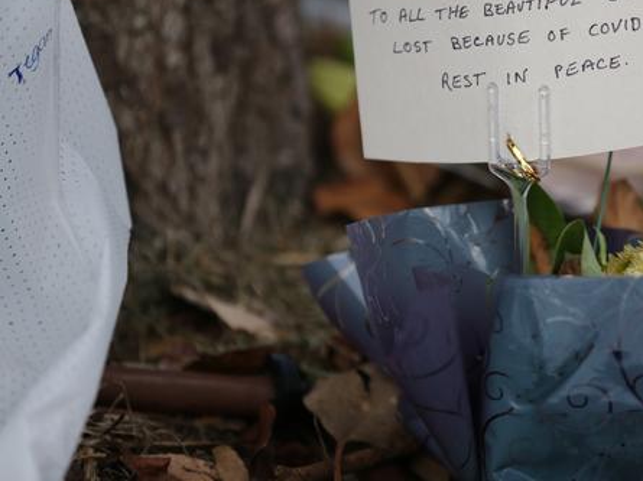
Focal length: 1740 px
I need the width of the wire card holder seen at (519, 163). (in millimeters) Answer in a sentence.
The width of the wire card holder seen at (519, 163) is 17 millimetres.
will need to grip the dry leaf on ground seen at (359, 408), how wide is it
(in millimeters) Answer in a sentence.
To grasp the dry leaf on ground seen at (359, 408), the gripper must open about 33 millimetres.
